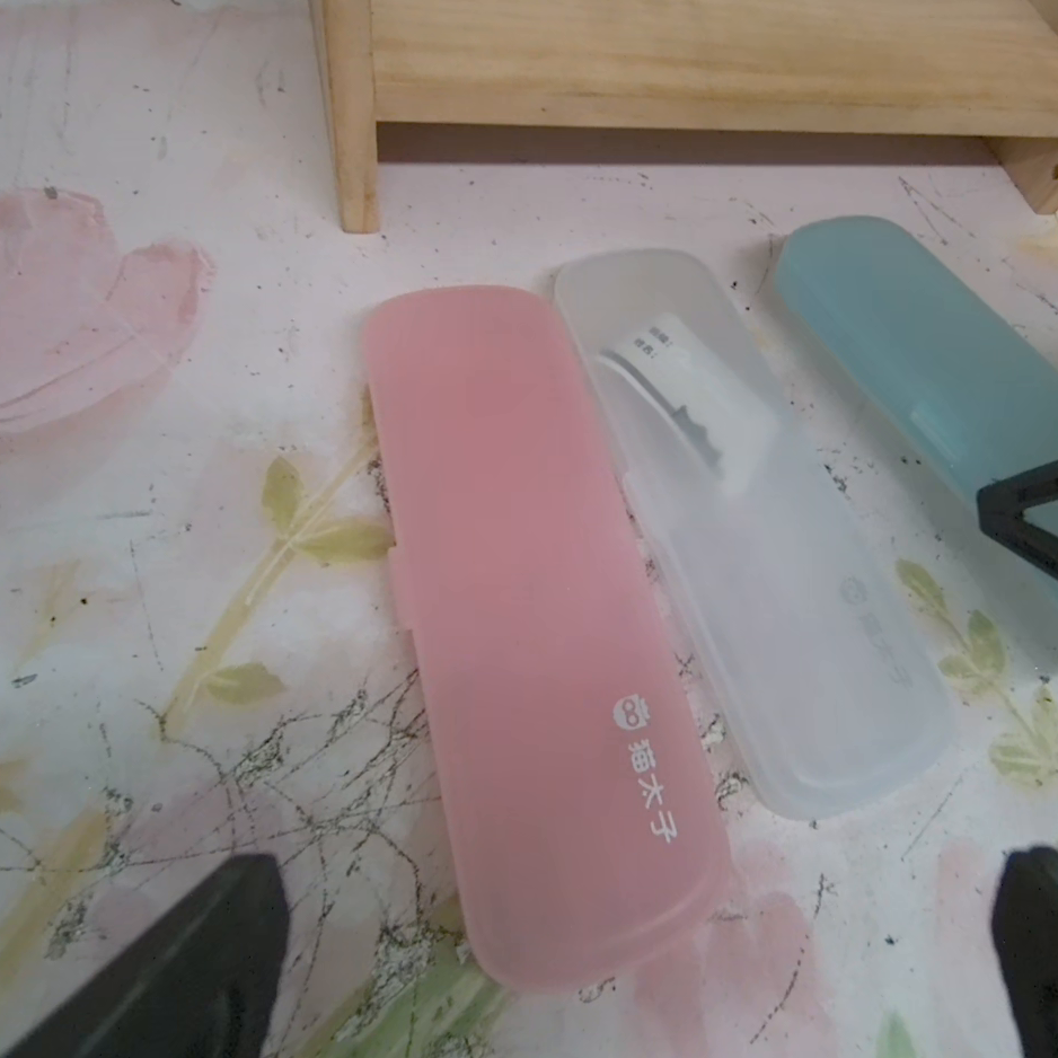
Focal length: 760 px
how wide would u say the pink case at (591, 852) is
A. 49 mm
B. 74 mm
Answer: B.
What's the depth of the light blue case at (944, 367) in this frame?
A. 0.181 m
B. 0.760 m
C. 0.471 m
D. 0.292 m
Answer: D.
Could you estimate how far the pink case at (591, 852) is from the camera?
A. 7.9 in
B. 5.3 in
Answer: A.
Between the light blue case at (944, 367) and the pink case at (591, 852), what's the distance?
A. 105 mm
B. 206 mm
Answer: B.
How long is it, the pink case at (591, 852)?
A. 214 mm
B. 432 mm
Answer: A.
